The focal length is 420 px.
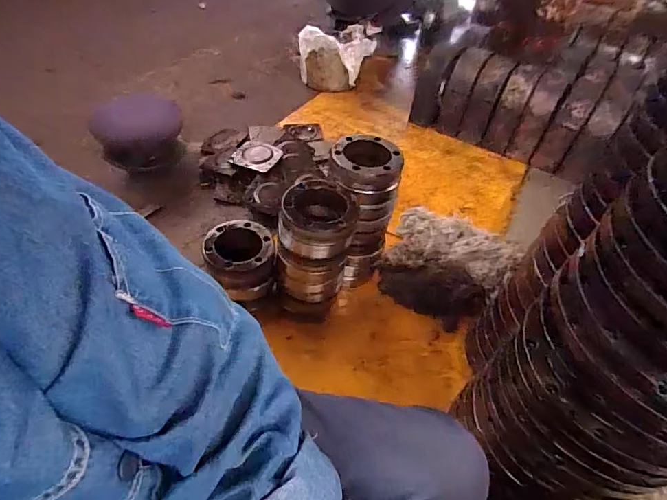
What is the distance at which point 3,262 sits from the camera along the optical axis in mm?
149

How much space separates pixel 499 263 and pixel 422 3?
157.4 centimetres

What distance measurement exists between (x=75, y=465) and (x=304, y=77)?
1.729m

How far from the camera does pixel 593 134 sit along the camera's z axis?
128.1 cm

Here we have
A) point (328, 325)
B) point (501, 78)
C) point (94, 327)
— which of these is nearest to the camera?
point (94, 327)

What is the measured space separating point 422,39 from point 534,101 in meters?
1.004

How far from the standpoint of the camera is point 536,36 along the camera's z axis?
4.417 ft

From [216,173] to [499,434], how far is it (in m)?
1.028

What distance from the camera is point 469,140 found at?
1.505 metres

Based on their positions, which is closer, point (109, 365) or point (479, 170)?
point (109, 365)

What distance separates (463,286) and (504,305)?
9.40 inches

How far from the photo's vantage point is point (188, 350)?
0.230 m

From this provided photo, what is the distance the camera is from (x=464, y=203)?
4.307ft

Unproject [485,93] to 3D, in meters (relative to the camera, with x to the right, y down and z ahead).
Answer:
(0.494, -0.511, 1.402)

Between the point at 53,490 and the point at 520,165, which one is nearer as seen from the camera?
the point at 53,490

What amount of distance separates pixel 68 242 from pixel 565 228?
0.702 metres

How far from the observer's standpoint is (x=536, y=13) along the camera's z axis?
127.5 cm

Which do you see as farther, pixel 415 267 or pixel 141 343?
pixel 415 267

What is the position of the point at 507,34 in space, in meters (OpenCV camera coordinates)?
(0.559, -0.693, 1.382)

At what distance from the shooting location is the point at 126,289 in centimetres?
20.5

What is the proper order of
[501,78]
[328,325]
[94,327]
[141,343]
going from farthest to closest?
[501,78], [328,325], [141,343], [94,327]

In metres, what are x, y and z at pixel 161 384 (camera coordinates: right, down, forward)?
(-0.090, 0.070, 0.215)

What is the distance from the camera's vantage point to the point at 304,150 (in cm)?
137.4
